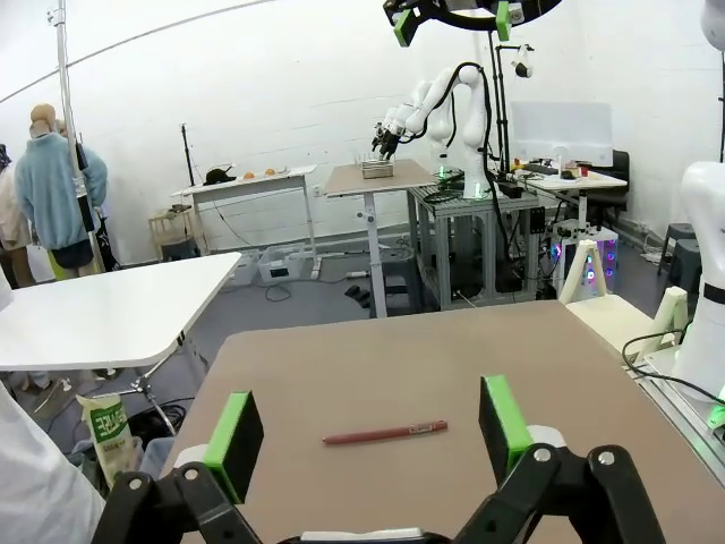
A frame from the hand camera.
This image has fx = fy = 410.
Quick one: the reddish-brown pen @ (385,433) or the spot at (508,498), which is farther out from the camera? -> the reddish-brown pen @ (385,433)
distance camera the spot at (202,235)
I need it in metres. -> 3.365 m
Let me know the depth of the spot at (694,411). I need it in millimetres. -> 520 mm
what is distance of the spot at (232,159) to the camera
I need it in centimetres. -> 372.2 cm
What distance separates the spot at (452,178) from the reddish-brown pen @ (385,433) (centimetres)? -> 243.6 cm
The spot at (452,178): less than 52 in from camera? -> no
